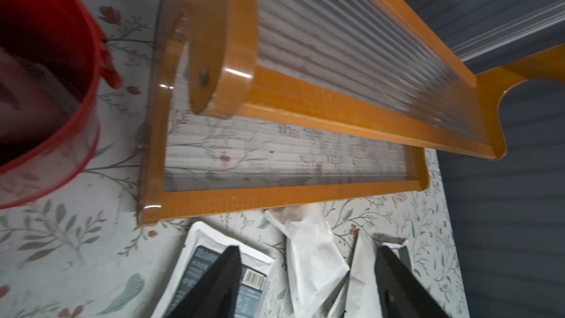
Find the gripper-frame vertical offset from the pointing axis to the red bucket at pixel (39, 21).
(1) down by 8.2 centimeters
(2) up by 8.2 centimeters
(2) up by 8.2 centimeters
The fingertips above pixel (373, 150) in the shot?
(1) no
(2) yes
(1) no
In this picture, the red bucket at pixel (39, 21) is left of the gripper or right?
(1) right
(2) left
(2) left
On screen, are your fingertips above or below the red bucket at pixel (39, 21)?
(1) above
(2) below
(2) below
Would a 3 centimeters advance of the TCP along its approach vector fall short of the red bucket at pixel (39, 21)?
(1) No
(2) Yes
(2) Yes
